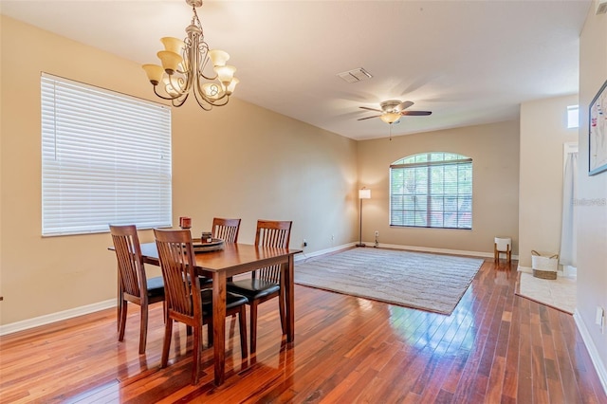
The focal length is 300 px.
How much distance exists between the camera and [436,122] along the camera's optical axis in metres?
6.17

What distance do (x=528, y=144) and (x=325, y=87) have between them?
11.0 ft

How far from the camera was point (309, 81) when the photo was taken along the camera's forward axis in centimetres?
400

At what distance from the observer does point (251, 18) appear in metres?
2.62

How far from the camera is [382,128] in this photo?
6703 mm

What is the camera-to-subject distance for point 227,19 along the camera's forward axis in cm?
263

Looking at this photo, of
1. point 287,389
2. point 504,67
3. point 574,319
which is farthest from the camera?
point 504,67

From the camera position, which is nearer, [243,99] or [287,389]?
[287,389]

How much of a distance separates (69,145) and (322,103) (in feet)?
11.3

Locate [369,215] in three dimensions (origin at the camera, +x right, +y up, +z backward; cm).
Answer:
(172, -36, -795)

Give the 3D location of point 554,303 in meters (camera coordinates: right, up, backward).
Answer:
(2.85, -1.15, -3.45)

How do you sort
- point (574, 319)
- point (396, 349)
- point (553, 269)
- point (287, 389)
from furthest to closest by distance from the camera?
point (553, 269) → point (574, 319) → point (396, 349) → point (287, 389)

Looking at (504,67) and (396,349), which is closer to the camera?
(396,349)

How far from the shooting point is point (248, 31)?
9.27 ft

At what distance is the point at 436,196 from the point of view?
703 cm

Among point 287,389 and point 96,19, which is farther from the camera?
point 96,19

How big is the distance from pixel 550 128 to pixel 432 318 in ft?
12.2

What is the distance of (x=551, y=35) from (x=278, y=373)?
379 centimetres

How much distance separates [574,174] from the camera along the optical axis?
441cm

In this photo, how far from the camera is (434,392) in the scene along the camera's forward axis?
1871 millimetres

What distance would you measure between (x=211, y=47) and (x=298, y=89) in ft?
4.86

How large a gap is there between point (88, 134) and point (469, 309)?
14.6 feet

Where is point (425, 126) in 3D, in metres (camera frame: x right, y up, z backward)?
(2.59, 1.60, -6.48)
